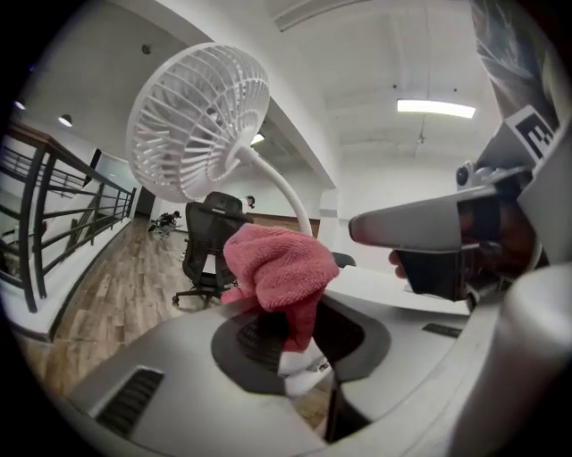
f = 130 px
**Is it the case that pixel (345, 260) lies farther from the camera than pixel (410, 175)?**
No.

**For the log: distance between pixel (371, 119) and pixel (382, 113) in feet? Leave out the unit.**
0.8

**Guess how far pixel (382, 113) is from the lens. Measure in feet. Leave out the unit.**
5.7

